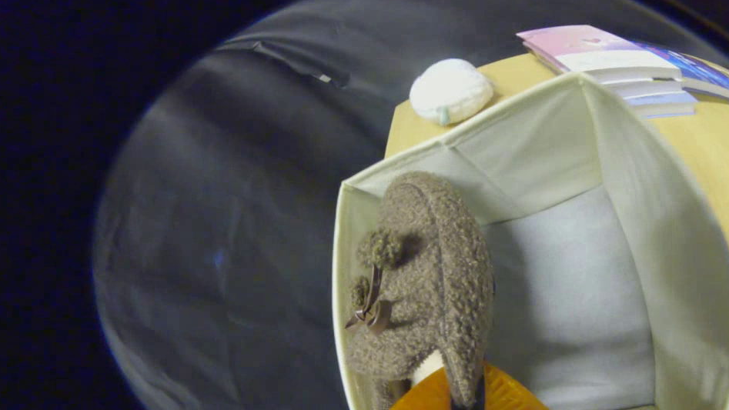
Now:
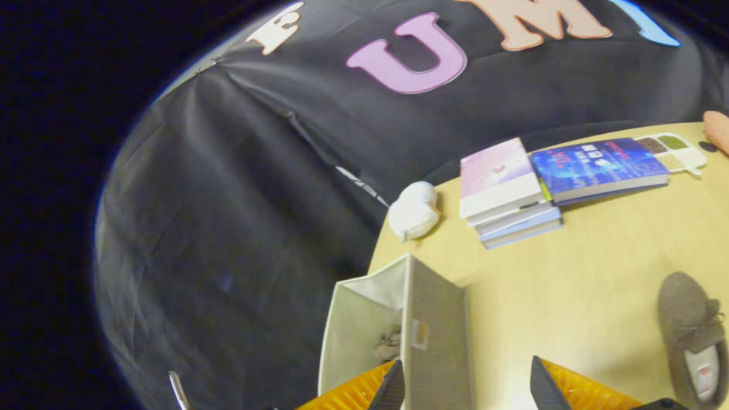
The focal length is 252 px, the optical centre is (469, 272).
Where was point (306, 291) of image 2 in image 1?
[286, 232]
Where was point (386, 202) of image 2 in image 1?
[385, 108]
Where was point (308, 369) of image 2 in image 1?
[316, 355]
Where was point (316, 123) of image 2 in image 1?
[292, 38]
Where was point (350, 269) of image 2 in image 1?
hidden
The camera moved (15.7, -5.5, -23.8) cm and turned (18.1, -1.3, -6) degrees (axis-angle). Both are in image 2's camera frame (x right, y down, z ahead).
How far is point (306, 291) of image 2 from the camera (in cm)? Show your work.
Match in image 1: (286, 232)
Lens distortion: too large to triangulate
Depth: about 65.4 cm
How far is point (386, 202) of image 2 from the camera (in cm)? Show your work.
Match in image 1: (385, 108)
Lens distortion: too large to triangulate
Depth: about 99.1 cm
